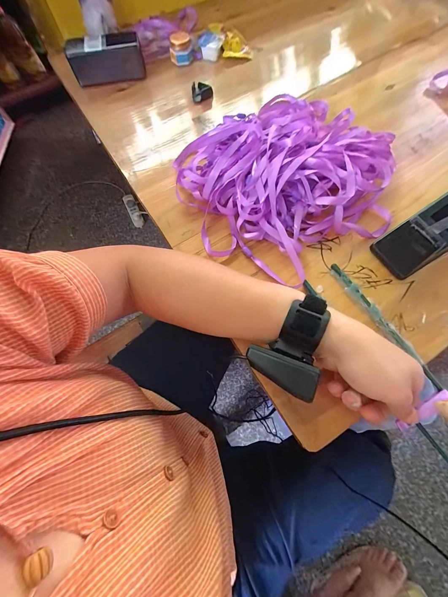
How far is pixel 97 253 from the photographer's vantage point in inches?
10.43

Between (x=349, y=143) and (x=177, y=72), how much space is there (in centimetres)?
36.8

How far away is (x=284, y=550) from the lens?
1.194 feet

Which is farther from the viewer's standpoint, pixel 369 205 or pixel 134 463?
pixel 369 205

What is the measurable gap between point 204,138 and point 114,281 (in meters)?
0.254

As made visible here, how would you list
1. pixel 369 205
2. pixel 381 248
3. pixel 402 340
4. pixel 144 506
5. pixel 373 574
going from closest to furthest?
pixel 144 506 → pixel 402 340 → pixel 381 248 → pixel 369 205 → pixel 373 574

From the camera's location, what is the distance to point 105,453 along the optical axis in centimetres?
19.3

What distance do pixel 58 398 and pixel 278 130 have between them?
0.418 m

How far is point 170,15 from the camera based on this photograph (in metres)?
0.526

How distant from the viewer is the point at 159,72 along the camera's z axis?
0.479 meters

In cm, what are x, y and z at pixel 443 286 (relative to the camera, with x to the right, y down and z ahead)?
(28.5, -1.6, 31.2)

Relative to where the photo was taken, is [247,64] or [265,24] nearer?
[247,64]

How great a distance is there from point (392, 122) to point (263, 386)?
0.499 metres

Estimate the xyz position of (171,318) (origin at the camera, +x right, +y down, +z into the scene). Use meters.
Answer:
(-0.061, 0.023, 0.280)

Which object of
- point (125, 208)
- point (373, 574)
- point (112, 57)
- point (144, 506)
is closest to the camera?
point (144, 506)

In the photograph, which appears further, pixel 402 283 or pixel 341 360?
pixel 402 283

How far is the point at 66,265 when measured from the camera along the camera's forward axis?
224 mm

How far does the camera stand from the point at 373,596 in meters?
0.638

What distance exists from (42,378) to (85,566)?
12.8cm

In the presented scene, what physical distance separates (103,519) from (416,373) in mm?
272

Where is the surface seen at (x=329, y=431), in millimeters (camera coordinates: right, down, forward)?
(112, 142, 256)

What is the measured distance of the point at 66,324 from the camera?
0.215 meters

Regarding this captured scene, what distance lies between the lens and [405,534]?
2.634 ft
